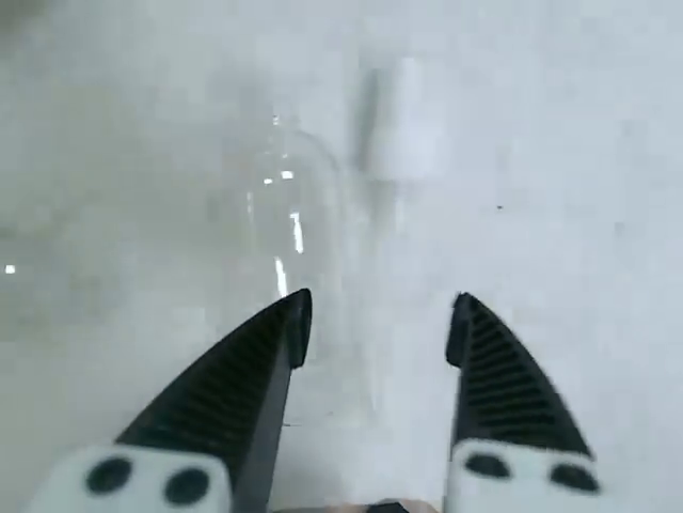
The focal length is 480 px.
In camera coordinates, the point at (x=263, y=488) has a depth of 9.4 cm.
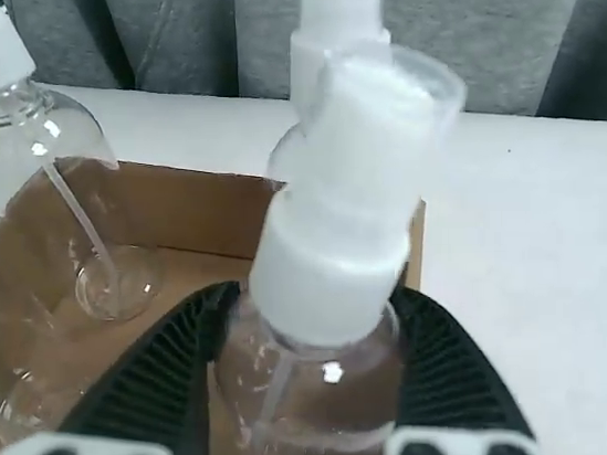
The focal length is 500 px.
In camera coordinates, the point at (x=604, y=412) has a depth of 18.5 cm.
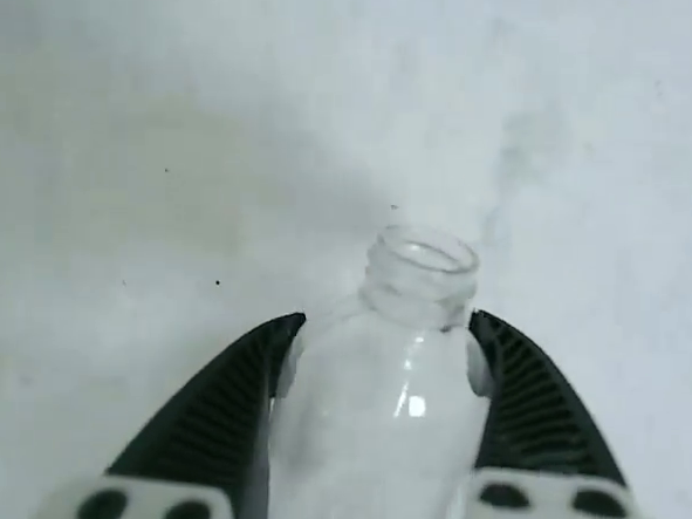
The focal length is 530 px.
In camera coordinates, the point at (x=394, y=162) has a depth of 14.4 cm.
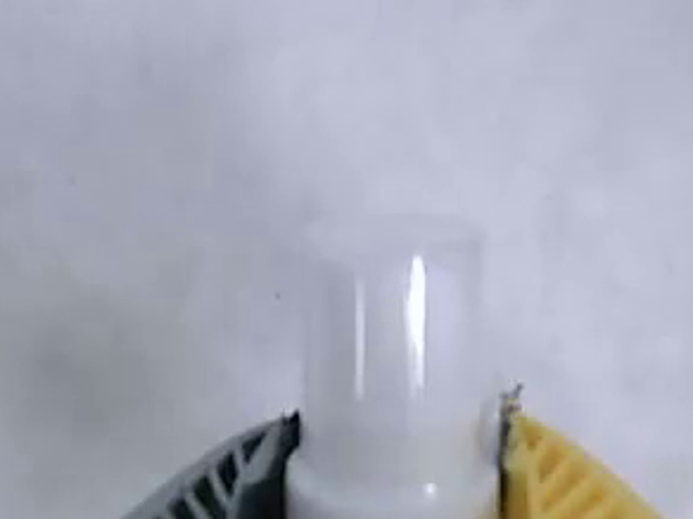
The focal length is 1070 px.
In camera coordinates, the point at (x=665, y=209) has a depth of 15.0 cm.
